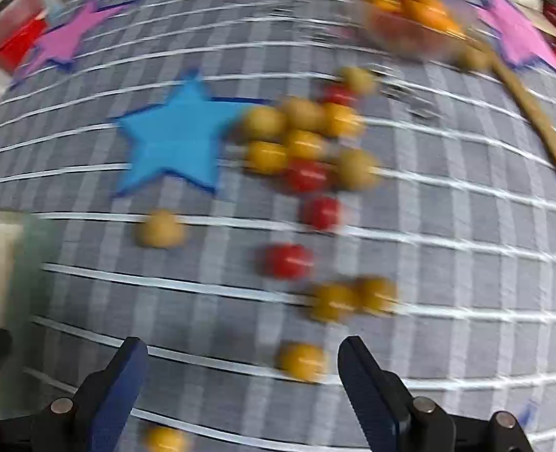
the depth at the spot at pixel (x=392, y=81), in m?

0.226

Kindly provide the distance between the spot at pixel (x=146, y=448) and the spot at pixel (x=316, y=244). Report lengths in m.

0.169

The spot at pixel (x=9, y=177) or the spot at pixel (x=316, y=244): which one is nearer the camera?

spot at pixel (x=316, y=244)

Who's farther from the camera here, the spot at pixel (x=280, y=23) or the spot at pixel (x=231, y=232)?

spot at pixel (x=280, y=23)

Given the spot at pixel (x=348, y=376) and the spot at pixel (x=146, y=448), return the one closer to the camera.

spot at pixel (x=348, y=376)

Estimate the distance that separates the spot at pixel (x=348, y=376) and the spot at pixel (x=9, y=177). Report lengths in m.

0.354

